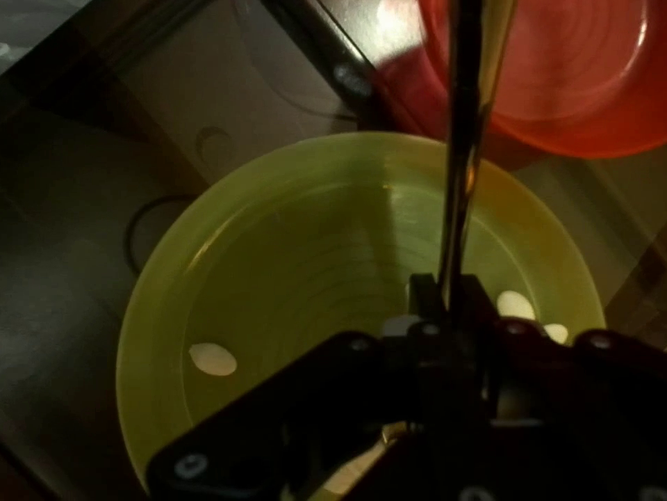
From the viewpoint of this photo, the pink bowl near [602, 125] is 18.3 cm away.
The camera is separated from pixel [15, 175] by 27.8 cm.
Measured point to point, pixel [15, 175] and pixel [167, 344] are 14.8 cm apart.
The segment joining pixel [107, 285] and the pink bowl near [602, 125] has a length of 25.4 cm.
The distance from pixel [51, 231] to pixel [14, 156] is 4.3 cm.
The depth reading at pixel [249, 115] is 28.3 cm.
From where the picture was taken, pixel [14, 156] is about 27.7 cm away.
